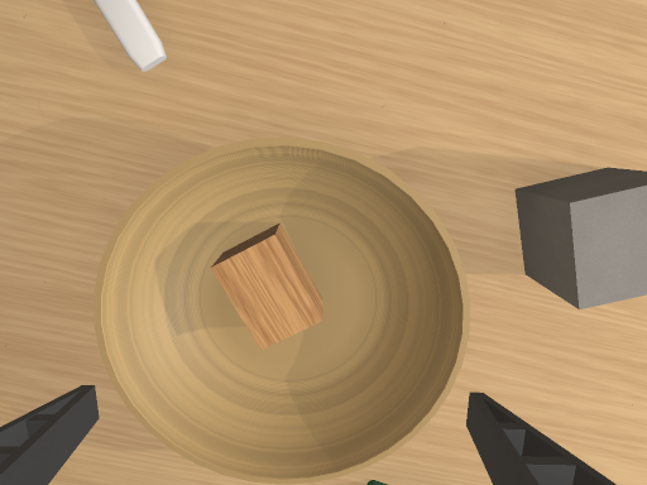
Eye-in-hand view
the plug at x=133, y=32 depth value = 17 centimeters.
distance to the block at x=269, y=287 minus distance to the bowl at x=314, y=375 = -4 centimeters.
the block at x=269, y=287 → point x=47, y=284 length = 12 centimeters.
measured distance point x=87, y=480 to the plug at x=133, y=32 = 24 centimeters.
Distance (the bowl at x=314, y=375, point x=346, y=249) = 7 centimeters.
